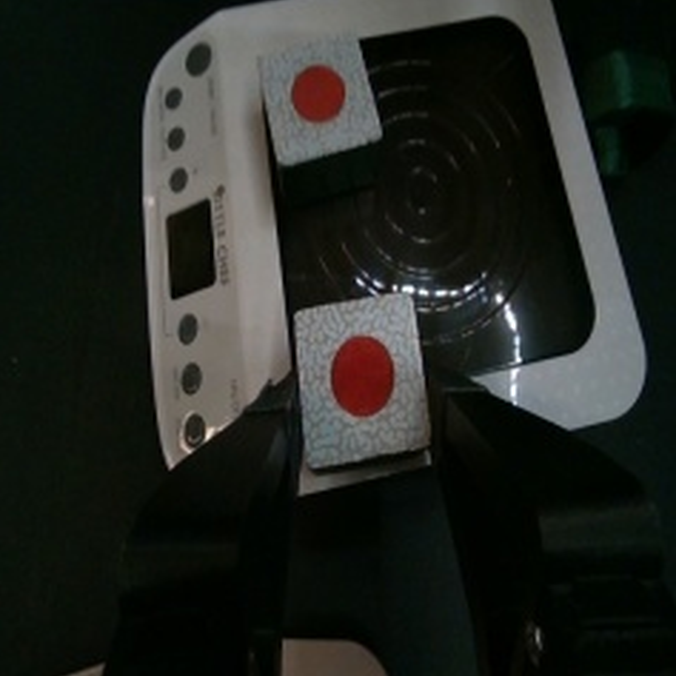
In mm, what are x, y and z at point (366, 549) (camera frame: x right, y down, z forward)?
(12, 68, 194)

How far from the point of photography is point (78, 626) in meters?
0.185

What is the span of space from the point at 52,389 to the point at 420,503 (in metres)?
0.173

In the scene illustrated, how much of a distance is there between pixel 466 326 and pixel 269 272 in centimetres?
8.3

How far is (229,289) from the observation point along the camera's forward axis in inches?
7.49

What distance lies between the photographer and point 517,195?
195mm

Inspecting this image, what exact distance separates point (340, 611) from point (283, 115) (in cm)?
15.5

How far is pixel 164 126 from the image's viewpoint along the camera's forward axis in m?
0.224

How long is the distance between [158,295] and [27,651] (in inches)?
4.75

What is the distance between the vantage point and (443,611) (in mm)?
190

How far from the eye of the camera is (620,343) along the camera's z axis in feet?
0.585

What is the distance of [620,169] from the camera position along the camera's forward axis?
221mm

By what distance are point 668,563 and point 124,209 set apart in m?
0.286

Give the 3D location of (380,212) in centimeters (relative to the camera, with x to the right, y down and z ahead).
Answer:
(1.9, -4.1, 19.6)

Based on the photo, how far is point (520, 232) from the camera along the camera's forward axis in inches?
7.53

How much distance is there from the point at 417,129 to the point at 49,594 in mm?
220

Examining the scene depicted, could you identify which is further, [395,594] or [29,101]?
[29,101]

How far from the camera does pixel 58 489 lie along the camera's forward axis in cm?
19.7

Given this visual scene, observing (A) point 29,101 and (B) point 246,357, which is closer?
(B) point 246,357

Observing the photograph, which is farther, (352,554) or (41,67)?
(41,67)

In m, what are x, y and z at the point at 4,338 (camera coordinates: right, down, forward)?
(-0.159, 0.000, 0.212)
